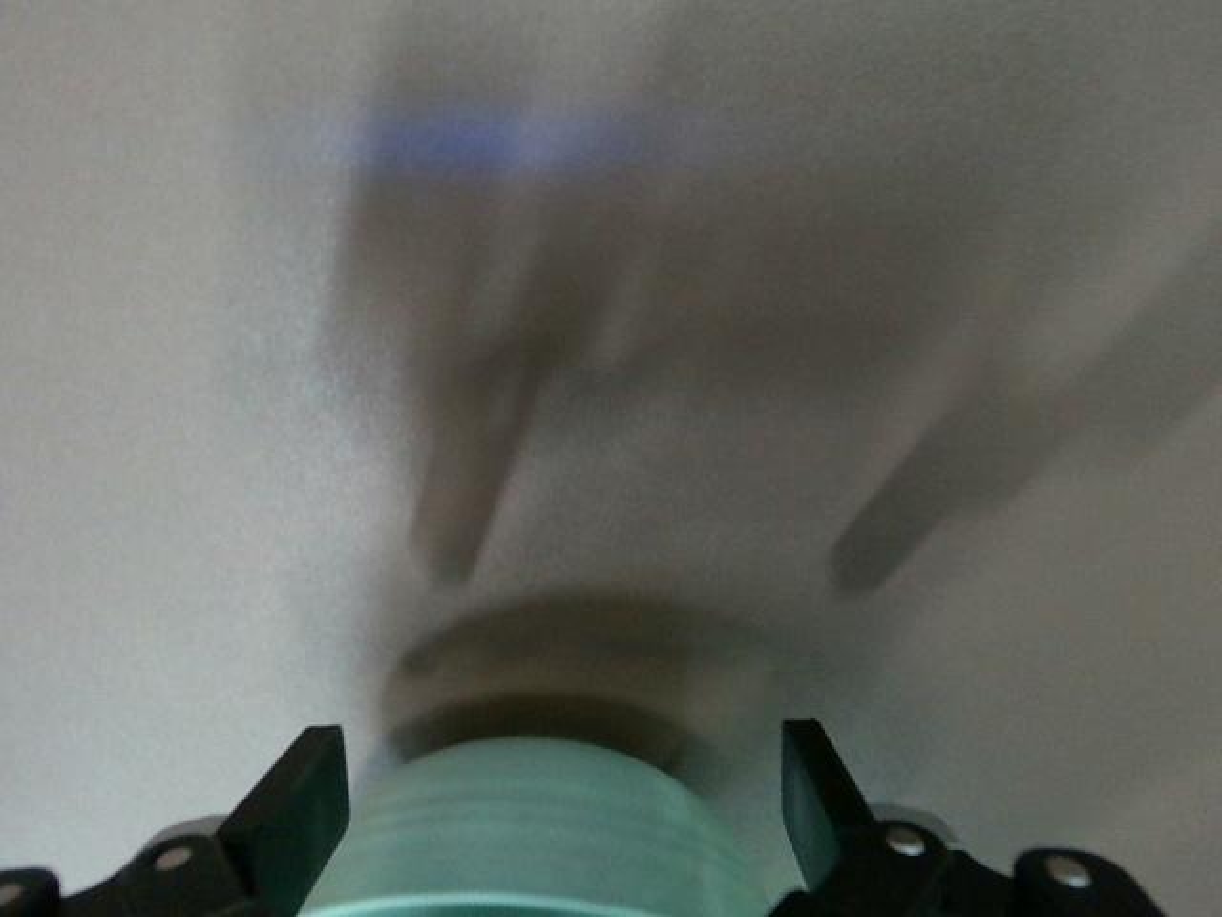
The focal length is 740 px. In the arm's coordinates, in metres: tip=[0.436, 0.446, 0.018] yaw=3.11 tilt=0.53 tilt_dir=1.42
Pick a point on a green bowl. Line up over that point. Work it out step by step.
Green bowl: pixel (499, 826)
Spot straight below the gripper: (576, 649)
Gap right in the image ≈ -0.013 m
Gap up in the image ≈ -0.008 m
Image right, in the arm's axes = (cos(yaw), sin(yaw)) = (cos(3.11), sin(3.11)) = (-1.000, 0.032)
Image up, in the arm's axes = (-sin(yaw), cos(yaw)) = (-0.032, -1.000)
Move = gap right × image right + gap up × image up = -0.013 × (-1.000, 0.032) + (-0.008) × (-0.032, -1.000) = (0.013, 0.008) m
Goal = tip + move = (0.436, 0.446) + (0.013, 0.008) = (0.449, 0.454) m
Distance to move = √(0.013² + 0.008²) = 0.015 m
Lined up before the move (within 0.02 m)? 0.015 < 0.02, so yes
